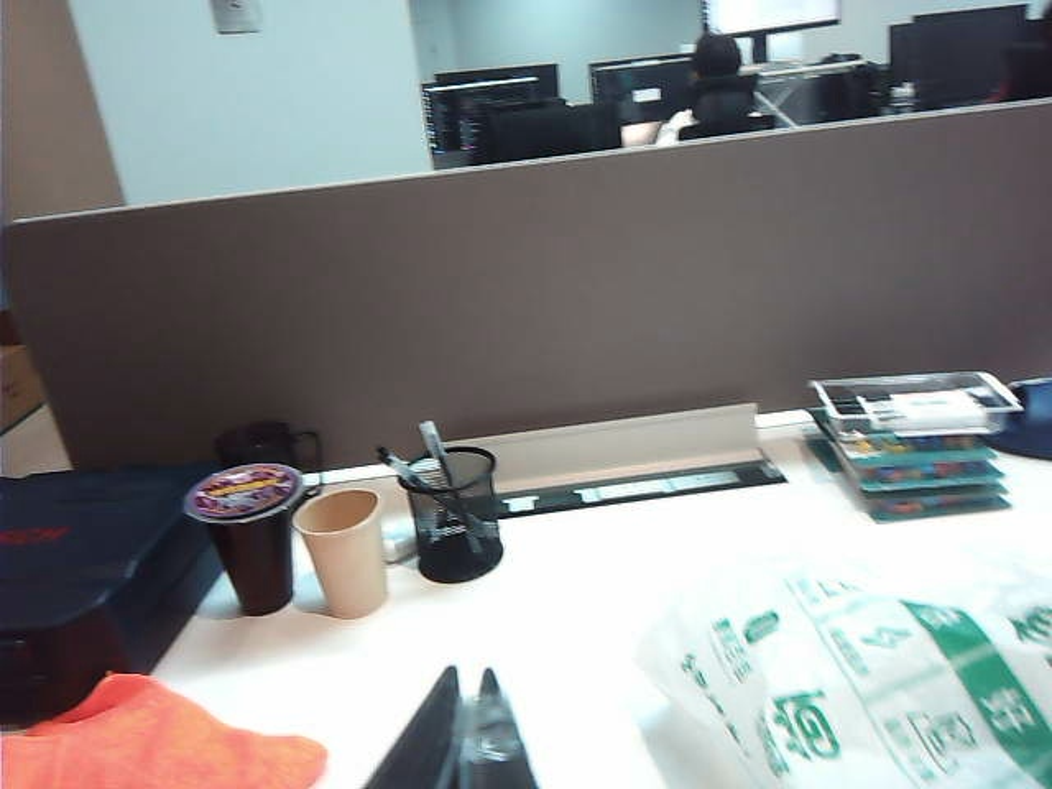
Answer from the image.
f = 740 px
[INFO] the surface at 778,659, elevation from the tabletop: 12 centimetres
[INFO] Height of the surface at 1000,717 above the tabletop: 13 centimetres
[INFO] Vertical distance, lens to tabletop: 39 centimetres
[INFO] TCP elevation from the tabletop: 33 centimetres
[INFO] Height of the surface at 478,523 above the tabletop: 4 centimetres
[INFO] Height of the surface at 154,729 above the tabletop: 2 centimetres
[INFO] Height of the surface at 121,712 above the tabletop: 2 centimetres
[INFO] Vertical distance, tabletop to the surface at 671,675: 8 centimetres
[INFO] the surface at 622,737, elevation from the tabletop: 0 centimetres
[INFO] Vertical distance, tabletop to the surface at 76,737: 3 centimetres
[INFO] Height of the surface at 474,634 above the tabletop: 0 centimetres
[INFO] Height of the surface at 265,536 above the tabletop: 9 centimetres
